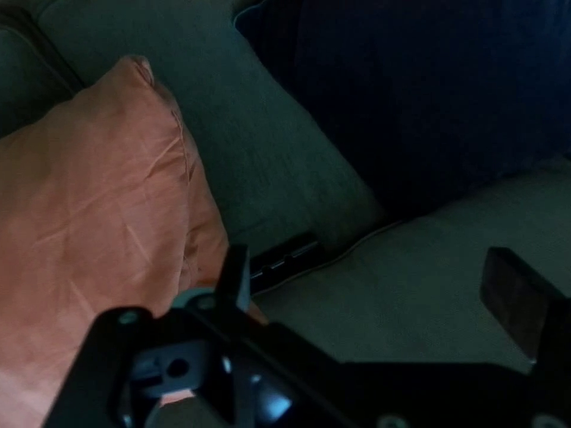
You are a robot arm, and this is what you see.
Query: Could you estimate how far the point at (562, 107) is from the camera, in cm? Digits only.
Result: 48.9
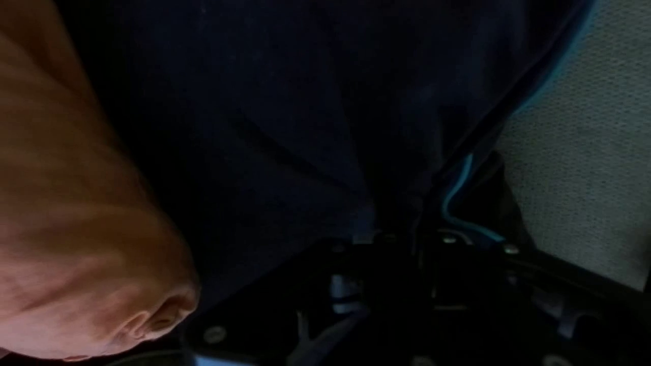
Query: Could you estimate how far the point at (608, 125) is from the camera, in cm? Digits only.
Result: 23.1
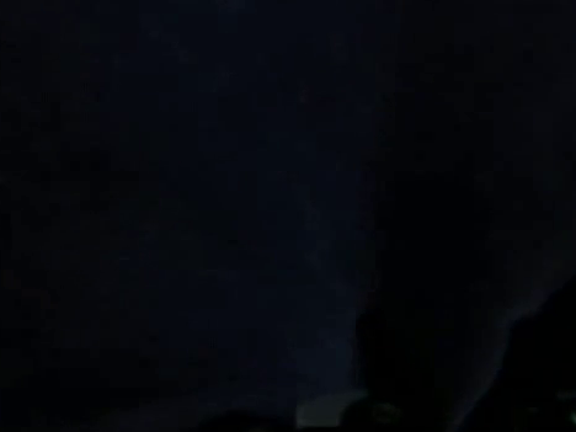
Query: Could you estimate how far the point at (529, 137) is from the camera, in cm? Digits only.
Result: 15.1
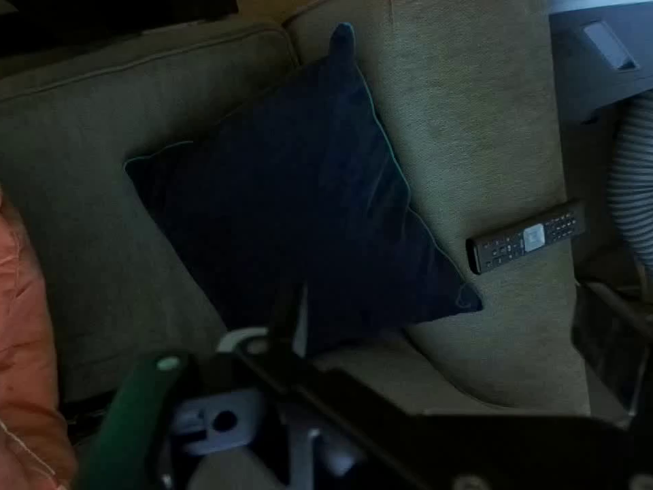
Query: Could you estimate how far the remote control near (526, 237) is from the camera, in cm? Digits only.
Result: 67.6
